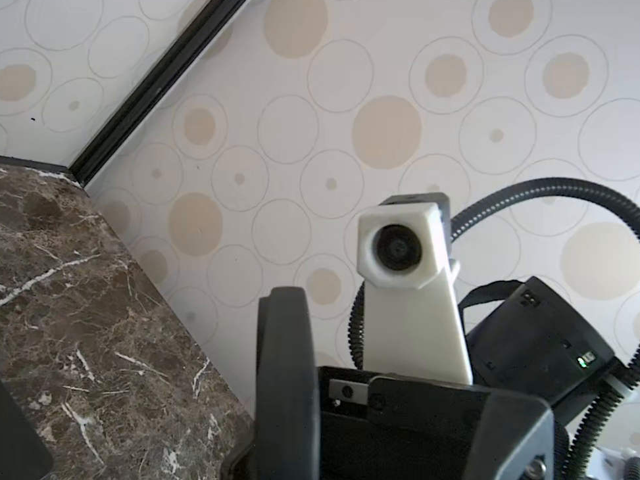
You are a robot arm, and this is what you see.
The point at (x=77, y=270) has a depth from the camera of 56.3 cm.
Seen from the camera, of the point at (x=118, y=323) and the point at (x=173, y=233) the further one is the point at (x=173, y=233).
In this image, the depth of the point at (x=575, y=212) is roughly 68.2 cm.
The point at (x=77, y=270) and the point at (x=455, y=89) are 59.6 cm apart.
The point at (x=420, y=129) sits 70.9 cm from the camera.
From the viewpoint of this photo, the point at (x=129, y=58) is 68.4 cm away.
